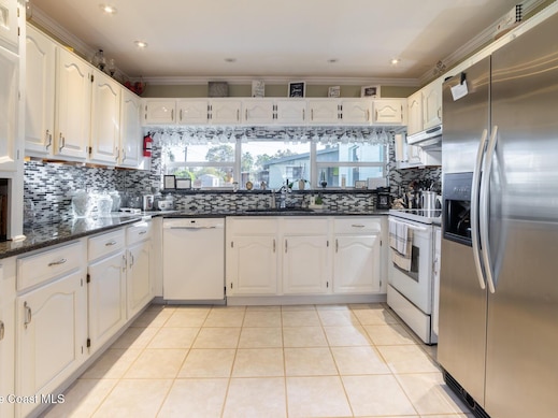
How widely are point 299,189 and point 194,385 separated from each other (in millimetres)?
2430

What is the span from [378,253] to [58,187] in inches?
118

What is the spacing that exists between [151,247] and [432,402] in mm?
2561

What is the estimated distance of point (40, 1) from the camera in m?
2.24

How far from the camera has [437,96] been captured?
9.39 feet

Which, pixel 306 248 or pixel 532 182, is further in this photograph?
pixel 306 248

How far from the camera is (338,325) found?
2.81 m

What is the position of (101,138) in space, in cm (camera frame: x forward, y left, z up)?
(266, 150, 60)

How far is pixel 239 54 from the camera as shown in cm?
307

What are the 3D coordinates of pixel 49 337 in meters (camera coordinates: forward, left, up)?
(1.62, 1.18, -0.67)

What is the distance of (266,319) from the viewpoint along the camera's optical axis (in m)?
2.93

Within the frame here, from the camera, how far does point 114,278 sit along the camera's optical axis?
2.31 m

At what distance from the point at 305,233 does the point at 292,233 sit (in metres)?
0.13

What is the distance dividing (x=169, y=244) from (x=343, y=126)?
2.27 metres

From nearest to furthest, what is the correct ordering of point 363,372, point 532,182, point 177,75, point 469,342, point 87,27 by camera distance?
point 532,182 < point 469,342 < point 363,372 < point 87,27 < point 177,75

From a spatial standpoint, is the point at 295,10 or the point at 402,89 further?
the point at 402,89

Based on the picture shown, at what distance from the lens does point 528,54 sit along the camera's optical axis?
1.29 m

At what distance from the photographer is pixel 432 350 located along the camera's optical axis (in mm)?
2375

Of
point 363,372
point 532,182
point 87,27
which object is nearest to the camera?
point 532,182

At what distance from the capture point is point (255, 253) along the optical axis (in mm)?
3234

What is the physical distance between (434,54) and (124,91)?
3.02 m

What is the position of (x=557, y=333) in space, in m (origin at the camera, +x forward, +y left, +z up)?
(1.16, -1.01, -0.45)

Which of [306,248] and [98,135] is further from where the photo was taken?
[306,248]
